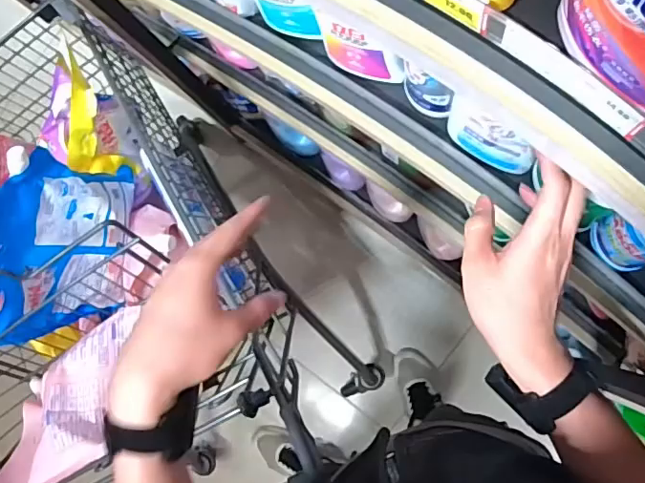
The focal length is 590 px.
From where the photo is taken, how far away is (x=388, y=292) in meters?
1.490

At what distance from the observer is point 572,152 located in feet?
1.073

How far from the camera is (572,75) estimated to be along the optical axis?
0.310 metres

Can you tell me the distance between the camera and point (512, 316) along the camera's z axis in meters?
0.393

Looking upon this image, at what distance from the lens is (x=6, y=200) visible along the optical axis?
0.635 metres

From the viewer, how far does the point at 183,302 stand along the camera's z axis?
38.6 centimetres

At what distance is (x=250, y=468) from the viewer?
139.7 cm

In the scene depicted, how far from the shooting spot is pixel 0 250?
642mm

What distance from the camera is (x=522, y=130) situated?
0.343 metres
